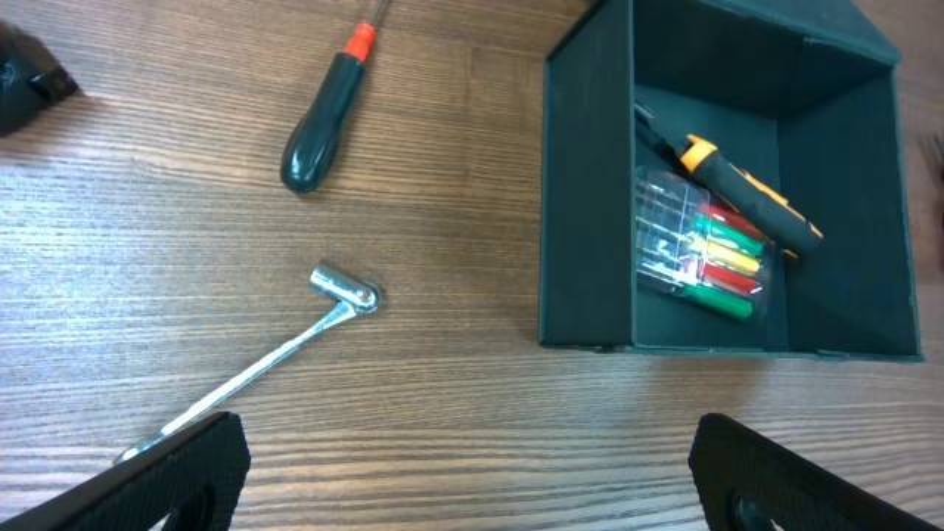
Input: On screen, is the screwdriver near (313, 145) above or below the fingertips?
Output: above
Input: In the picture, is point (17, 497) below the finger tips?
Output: yes
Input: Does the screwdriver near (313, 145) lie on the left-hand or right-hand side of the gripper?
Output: left
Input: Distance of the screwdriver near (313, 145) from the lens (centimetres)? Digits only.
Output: 22.7
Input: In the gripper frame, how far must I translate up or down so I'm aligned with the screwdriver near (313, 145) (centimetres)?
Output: 2.4 up
